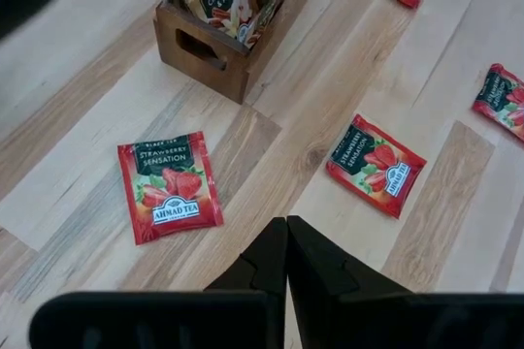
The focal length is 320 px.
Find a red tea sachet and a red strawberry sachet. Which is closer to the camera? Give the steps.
Red tea sachet: at (174, 205), depth ≈ 23.1 cm
Red strawberry sachet: at (507, 101), depth ≈ 31.2 cm
Compare the depths: 23.1 < 31.2
Closer to the camera: red tea sachet
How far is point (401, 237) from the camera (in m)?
0.261
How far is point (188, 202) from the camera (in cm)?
23.4
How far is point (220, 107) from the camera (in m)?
0.262
